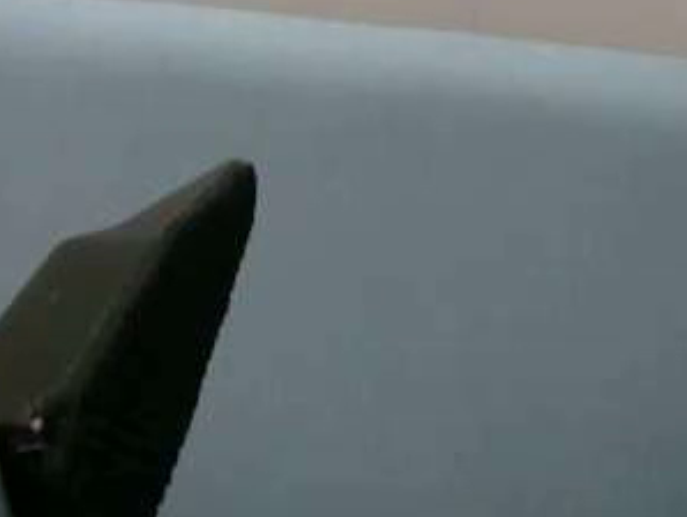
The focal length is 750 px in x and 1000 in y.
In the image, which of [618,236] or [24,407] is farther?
[618,236]

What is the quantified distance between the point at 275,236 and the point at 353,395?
2.86 inches

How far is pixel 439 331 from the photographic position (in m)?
0.378

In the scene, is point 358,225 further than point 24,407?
Yes

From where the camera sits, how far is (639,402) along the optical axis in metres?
0.377

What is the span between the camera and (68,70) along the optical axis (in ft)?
1.235

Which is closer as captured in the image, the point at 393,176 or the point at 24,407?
the point at 24,407

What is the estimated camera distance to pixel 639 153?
1.145 ft

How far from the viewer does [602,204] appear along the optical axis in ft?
1.170

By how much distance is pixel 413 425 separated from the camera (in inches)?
15.37

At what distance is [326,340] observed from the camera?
1.263 ft

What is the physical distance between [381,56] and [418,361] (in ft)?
0.381

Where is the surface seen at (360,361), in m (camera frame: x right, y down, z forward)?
(0.011, 0.039, 0.385)

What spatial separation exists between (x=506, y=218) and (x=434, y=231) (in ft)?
0.118

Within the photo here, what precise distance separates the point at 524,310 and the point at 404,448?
0.083 meters

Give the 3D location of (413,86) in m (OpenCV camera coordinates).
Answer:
(0.035, -0.062, 0.358)

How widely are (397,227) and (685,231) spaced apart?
146 millimetres

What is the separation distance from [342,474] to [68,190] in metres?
0.171

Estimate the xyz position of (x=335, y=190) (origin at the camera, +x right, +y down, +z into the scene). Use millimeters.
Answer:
(-2, -25, 370)

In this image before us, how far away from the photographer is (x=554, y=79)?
0.352 metres

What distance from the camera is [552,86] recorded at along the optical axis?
13.83 inches
